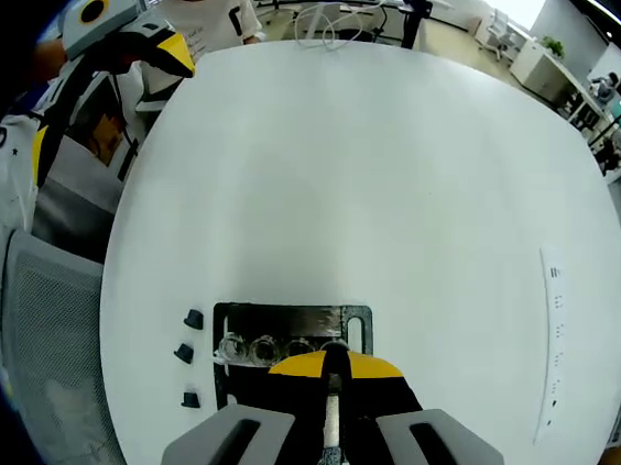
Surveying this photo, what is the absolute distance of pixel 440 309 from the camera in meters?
0.187

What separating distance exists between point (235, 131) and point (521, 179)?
0.418m

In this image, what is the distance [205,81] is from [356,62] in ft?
0.882

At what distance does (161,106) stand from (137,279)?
0.670 metres

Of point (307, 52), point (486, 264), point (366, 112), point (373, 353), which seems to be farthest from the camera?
point (307, 52)

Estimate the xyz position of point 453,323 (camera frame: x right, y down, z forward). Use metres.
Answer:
(0.135, 0.087, 0.181)

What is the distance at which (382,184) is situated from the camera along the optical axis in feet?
0.771

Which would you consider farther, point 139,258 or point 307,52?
point 307,52

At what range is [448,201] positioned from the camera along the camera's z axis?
0.744 feet

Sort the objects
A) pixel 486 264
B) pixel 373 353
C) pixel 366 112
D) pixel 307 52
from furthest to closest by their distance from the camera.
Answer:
pixel 307 52
pixel 366 112
pixel 486 264
pixel 373 353

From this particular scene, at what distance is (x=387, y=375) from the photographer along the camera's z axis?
0.075 metres

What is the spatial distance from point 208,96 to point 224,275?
0.952ft

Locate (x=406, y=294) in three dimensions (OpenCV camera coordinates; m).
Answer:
(0.087, 0.056, 0.194)

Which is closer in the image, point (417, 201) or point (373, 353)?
point (373, 353)

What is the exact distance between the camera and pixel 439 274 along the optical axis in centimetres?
19.9

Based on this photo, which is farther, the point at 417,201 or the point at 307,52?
the point at 307,52

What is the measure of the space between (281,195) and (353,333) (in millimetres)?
149

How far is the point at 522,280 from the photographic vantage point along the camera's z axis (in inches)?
7.47

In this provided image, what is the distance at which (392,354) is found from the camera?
176mm

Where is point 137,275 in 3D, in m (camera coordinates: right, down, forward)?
(-0.196, 0.045, 0.207)

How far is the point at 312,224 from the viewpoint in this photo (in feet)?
0.723

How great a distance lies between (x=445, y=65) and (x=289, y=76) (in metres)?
0.344

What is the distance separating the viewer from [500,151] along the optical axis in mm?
259
